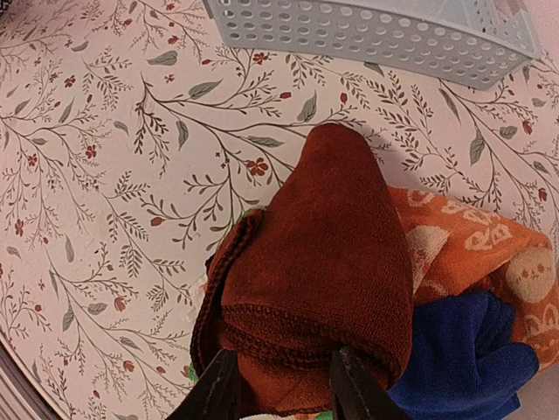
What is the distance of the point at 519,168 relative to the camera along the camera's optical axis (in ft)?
0.756

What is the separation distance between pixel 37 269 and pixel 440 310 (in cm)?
34.7

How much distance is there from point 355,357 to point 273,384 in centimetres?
8.2

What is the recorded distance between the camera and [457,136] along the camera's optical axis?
236 millimetres

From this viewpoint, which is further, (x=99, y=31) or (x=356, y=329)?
(x=99, y=31)

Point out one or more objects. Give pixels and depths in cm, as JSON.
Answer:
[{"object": "rust-brown towel", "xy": [323, 244], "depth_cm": 14.6}]

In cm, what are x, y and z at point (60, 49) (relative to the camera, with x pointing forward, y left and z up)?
(26.3, 27.5, 19.8)

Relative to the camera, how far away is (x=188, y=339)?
21.5 cm

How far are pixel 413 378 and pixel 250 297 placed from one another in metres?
0.103

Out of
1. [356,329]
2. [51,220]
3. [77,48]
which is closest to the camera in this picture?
[356,329]

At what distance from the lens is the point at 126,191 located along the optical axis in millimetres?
234

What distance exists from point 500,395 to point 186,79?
13.50 inches

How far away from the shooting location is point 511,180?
0.229 metres

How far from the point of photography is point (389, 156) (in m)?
0.234

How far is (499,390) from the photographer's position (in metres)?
0.115

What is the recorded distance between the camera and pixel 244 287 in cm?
14.3

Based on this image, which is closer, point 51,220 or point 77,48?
point 51,220

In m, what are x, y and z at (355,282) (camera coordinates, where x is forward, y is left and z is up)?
(0.132, -0.034, -0.034)
